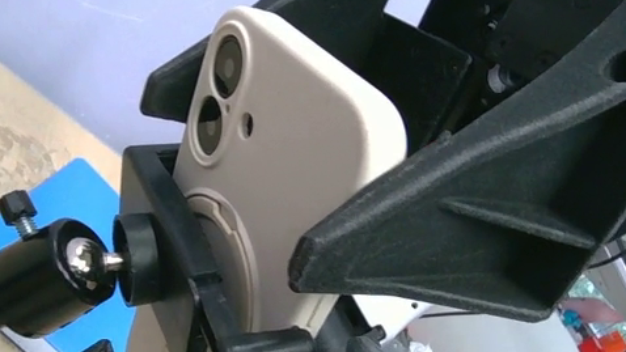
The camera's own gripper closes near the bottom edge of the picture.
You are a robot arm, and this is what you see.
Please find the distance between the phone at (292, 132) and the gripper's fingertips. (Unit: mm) About 58 mm from the phone at (292, 132).
